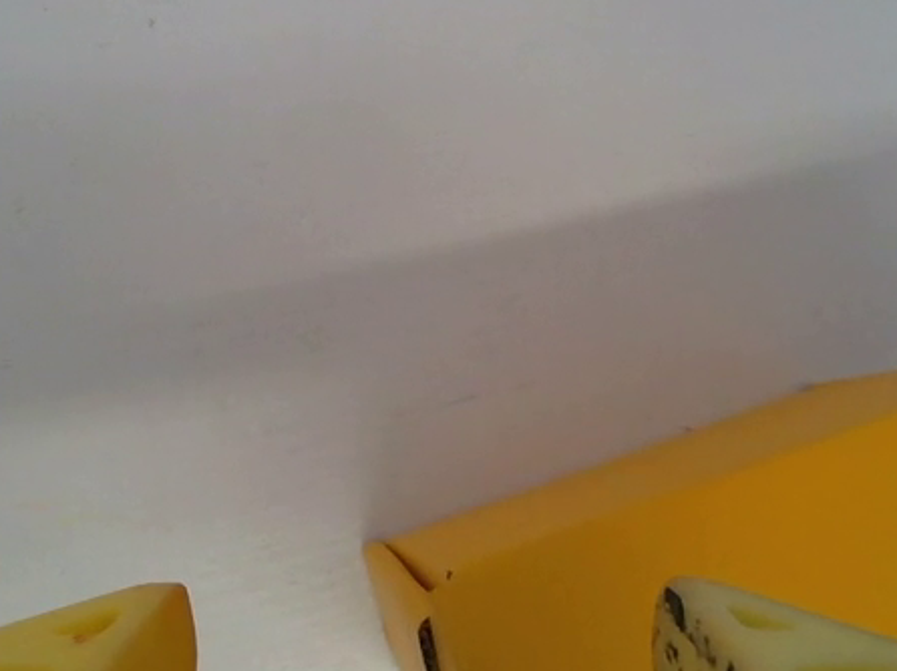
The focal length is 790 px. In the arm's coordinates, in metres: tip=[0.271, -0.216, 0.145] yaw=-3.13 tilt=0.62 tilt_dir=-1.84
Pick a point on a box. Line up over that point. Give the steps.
Box: pixel (891, 505)
Going straight down, the gripper lands at: (337, 512)
Offset right in the picture ≈ 0.104 m
Offset up in the picture ≈ 0.008 m
Picture right, in the arm's axes = (cos(yaw), sin(yaw)) = (cos(-3.13), sin(-3.13)) = (-1.000, -0.012)
Picture up, in the arm's axes = (-sin(yaw), cos(yaw)) = (0.012, -1.000)
Move = offset right × picture right + offset up × picture up = 0.104 × (-1.000, -0.012) + 0.008 × (0.012, -1.000) = (-0.104, -0.009) m
Goal = tip + move = (0.271, -0.216) + (-0.104, -0.009) = (0.167, -0.225) m
Distance to move = √((-0.104)² + (-0.009)²) = 0.104 m
Already lined up (within 0.02 m)? 0.104 ≥ 0.02, so no
